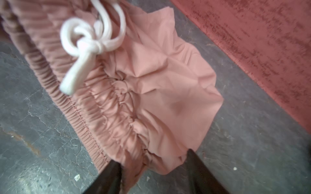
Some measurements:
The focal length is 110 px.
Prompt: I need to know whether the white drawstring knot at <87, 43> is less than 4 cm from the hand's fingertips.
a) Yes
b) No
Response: b

